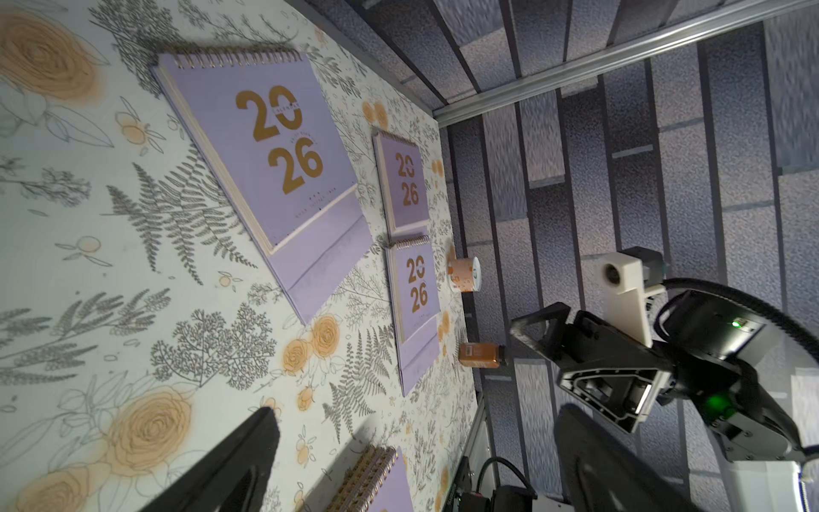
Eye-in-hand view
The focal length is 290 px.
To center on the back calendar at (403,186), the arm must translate left.
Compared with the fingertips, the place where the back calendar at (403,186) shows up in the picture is higher.
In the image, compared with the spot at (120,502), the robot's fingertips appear higher.
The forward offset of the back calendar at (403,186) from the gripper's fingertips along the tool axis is 40.4 cm.
